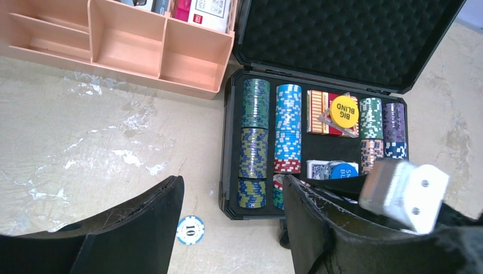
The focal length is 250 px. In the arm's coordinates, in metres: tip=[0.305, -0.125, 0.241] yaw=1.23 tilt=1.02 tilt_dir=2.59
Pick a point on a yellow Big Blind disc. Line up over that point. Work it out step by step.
Yellow Big Blind disc: pixel (344, 109)
Spot straight below the gripper: (190, 178)
Offset right in the picture ≈ 0.215 m
Offset up in the picture ≈ 0.102 m
Picture right, in the arm's axes = (cos(yaw), sin(yaw)) = (cos(1.23), sin(1.23)) = (0.334, 0.942)
Picture up, in the arm's axes = (-sin(yaw), cos(yaw)) = (-0.942, 0.334)
Move = offset right * picture right + offset up * picture up = 0.215 * (0.334, 0.942) + 0.102 * (-0.942, 0.334) = (-0.024, 0.237) m
Target = tip + move = (0.305, -0.125) + (-0.024, 0.237) = (0.281, 0.112) m
Distance to move = sqrt((-0.024)^2 + 0.237^2) = 0.238 m
Lined up before moving (within 0.02 m)? 0.238 >= 0.02, so no
